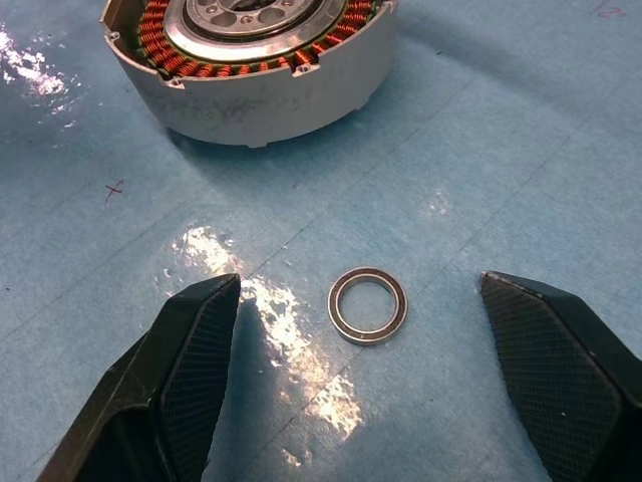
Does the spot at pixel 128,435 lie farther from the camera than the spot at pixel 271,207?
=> no
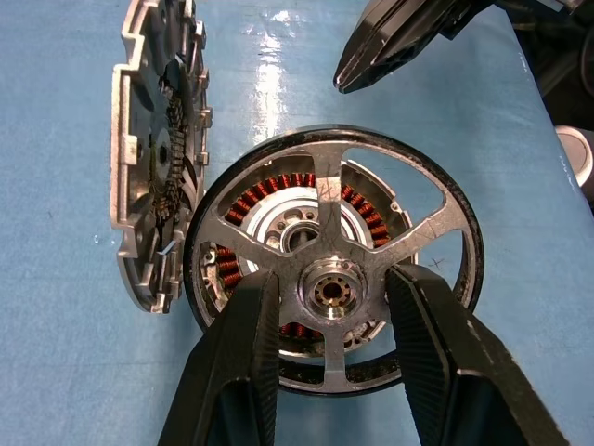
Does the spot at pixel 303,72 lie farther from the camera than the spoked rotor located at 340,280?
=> yes
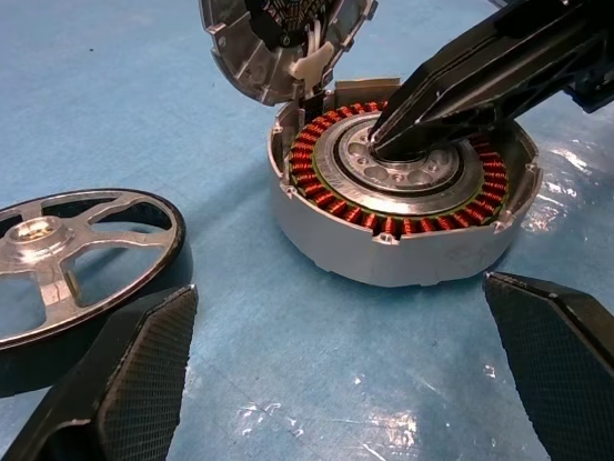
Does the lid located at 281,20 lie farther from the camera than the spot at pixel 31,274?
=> yes
